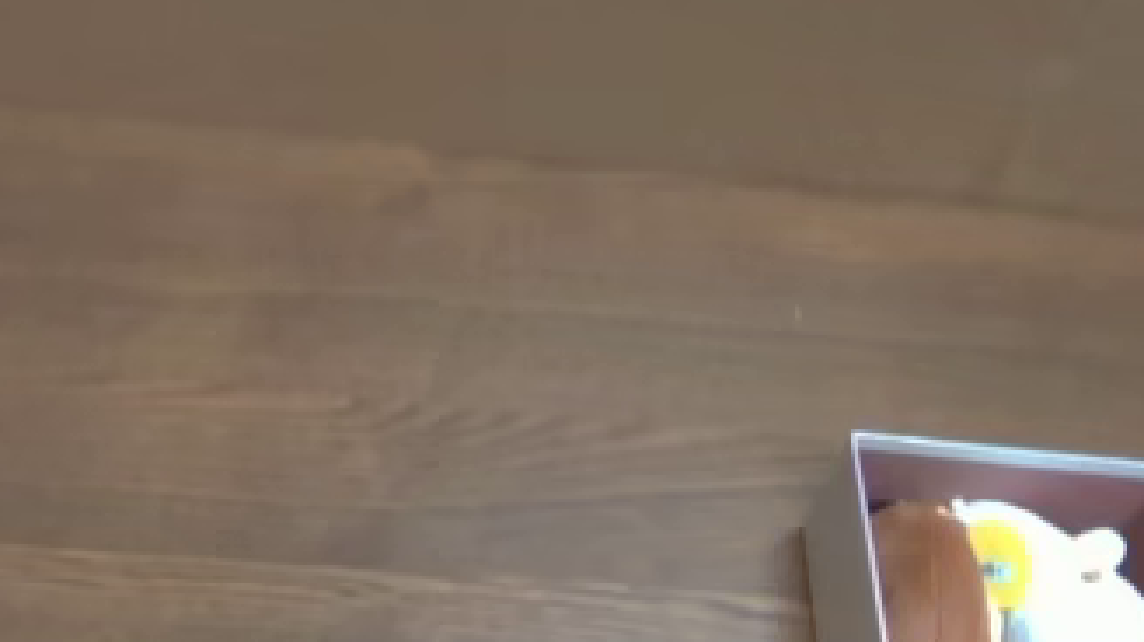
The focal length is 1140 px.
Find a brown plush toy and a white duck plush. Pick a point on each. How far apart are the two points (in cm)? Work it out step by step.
Brown plush toy: at (943, 633), depth ≈ 56.1 cm
White duck plush: at (1082, 622), depth ≈ 58.4 cm
Offset across the image ≈ 8.1 cm
Depth offset = 58.4 - 56.1 = 2.3 cm
Straight-line distance = √(offset across the image² + depth offset²) = √(8.1² + 2.3²) = 8.4 cm
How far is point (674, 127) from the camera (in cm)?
83.3
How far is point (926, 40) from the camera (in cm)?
78.0
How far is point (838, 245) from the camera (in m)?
0.837
